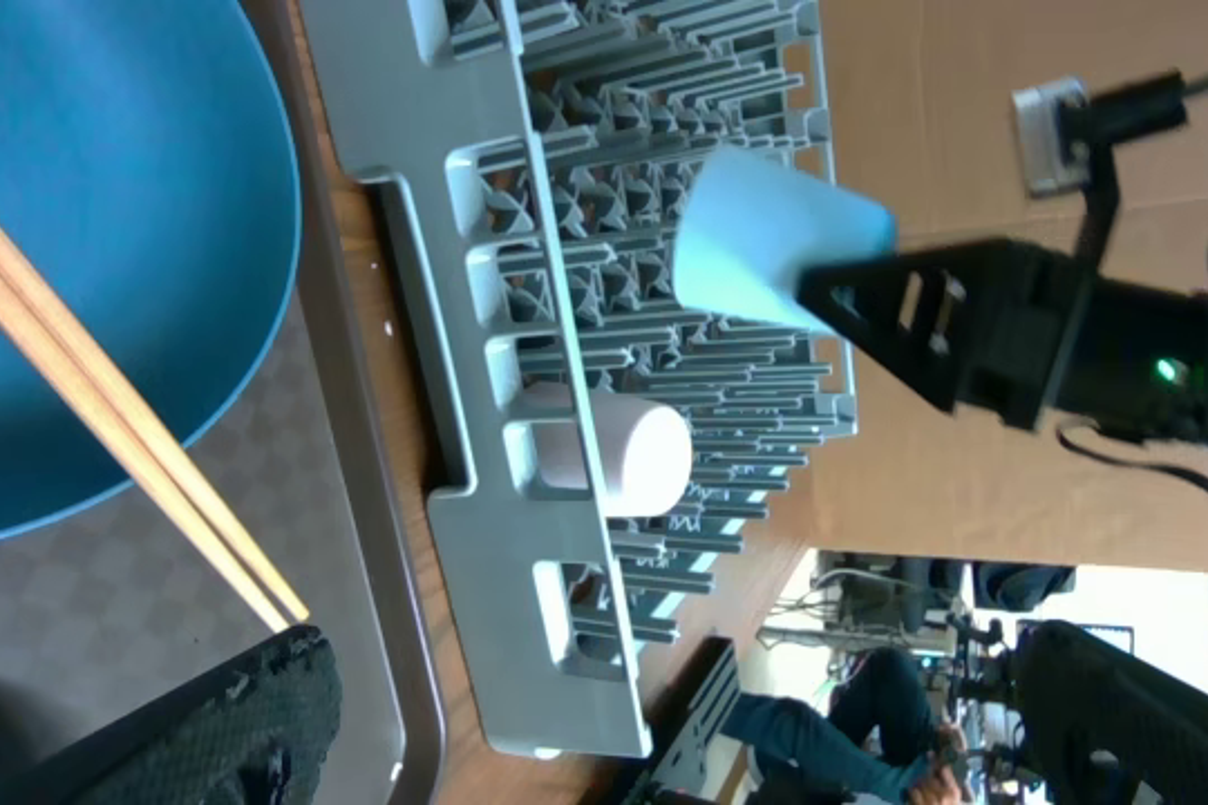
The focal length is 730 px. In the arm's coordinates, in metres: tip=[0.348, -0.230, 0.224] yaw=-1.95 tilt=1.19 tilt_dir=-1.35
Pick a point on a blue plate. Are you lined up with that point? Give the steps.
Blue plate: pixel (121, 146)
Going straight down, the gripper lands: left of the image
Offset right in the image ≈ 0.036 m
Offset up in the image ≈ 0.129 m
Image right, in the arm's axes = (cos(yaw), sin(yaw)) = (cos(-1.95), sin(-1.95)) = (-0.370, -0.929)
Image up, in the arm's axes = (-sin(yaw), cos(yaw)) = (0.929, -0.370)
Move = offset right × image right + offset up × image up = 0.036 × (-0.370, -0.929) + 0.129 × (0.929, -0.370) = (0.107, -0.081) m
New position = tip + move = (0.348, -0.230) + (0.107, -0.081) = (0.455, -0.311) m
Distance to move = √(0.107² + (-0.081)²) = 0.134 m
Lined up (within 0.02 m)? 0.134 ≥ 0.02, so no
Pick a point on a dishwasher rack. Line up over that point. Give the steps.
Dishwasher rack: pixel (499, 119)
Going straight down, the gripper lands: left of the image
Offset right in the image ≈ 0.129 m
Offset up in the image ≈ 0.163 m
Image right, in the arm's axes = (cos(yaw), sin(yaw)) = (cos(-1.95), sin(-1.95)) = (-0.370, -0.929)
Image up, in the arm's axes = (-sin(yaw), cos(yaw)) = (0.929, -0.370)
Move = offset right × image right + offset up × image up = 0.129 × (-0.370, -0.929) + 0.163 × (0.929, -0.370) = (0.104, -0.180) m
New position = tip + move = (0.348, -0.230) + (0.104, -0.180) = (0.452, -0.410) m
Distance to move = √(0.104² + (-0.180)²) = 0.208 m
Already lined up (within 0.02 m)? 0.208 ≥ 0.02, so no
